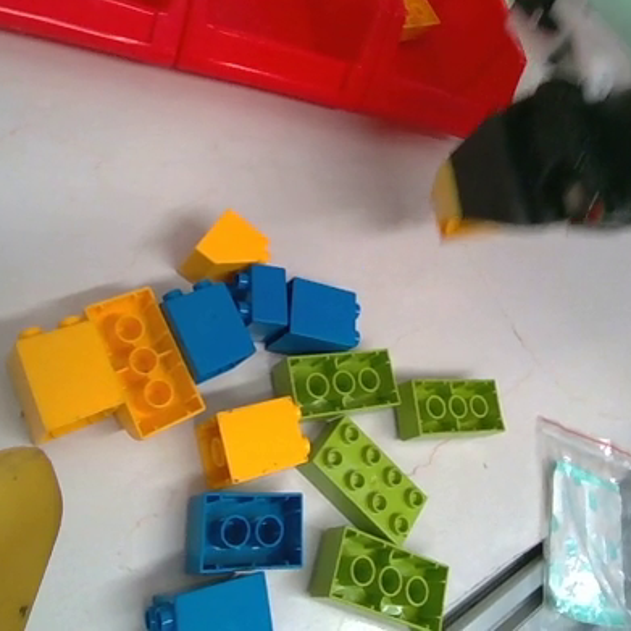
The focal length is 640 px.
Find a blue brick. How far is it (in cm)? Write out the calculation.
Pixel: (238, 533)
Endpoints: (188, 533), (302, 533)
Apparent span = 302 - 188 = 114 px
Real span ≈ 5.2 cm
Depth = focal length × real span / apparent span = 640 × 5.2 / 114 = 29.2 cm
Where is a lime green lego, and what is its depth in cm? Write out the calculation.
Pixel: (438, 409)
Endpoints: (448, 380), (451, 436)
Apparent span = √((451 - 448)² + (436 - 380)²) = 56 px
Real span ≈ 3.2 cm
Depth = focal length × real span / apparent span = 640 × 3.2 / 56 = 36.6 cm
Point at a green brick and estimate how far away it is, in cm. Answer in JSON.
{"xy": [363, 573], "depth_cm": 30.0}
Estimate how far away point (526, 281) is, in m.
0.48
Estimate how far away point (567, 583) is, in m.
0.38
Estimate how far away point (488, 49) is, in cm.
48.5
